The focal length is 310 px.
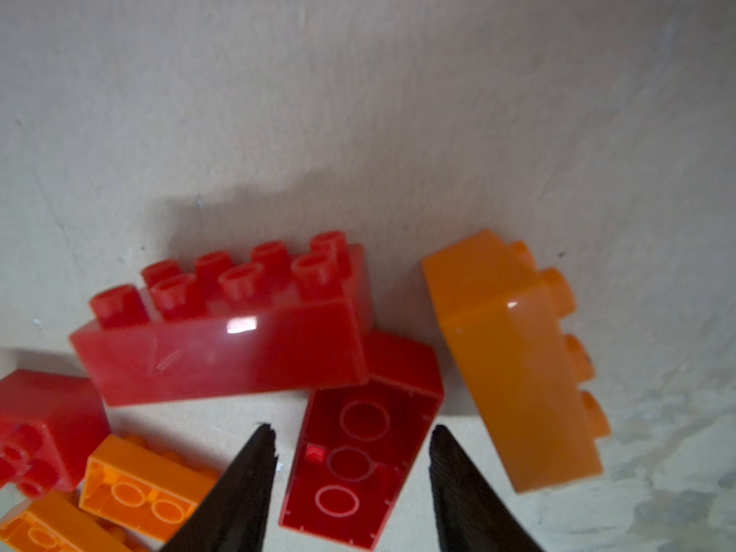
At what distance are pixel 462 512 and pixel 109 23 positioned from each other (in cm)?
13.2

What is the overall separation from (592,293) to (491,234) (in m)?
0.035

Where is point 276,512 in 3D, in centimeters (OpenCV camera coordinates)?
(-4.1, 9.7, 13.5)

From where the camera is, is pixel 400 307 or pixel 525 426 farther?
pixel 400 307

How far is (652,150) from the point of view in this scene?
7.5 centimetres

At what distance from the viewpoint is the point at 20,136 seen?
0.259 feet

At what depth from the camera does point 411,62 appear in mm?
70

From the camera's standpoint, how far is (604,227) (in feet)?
0.269

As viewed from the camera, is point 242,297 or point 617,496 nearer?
point 242,297

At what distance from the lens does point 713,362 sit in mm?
95

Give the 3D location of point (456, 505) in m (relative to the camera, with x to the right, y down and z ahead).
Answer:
(0.021, 0.050, 0.075)

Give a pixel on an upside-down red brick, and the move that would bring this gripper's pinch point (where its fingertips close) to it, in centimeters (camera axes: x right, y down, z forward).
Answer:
(347, 482), offset (-0.1, 0.9, -0.1)

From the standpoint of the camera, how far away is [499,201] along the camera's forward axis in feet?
0.265

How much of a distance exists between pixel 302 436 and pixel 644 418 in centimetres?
10.8

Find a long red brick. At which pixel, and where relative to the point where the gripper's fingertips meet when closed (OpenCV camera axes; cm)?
[227, 353], offset (-2.5, -3.4, -2.9)

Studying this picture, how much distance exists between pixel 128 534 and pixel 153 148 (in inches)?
7.11

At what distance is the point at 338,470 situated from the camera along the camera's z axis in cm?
9.1

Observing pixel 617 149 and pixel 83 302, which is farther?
pixel 83 302

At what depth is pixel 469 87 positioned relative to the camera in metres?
0.071
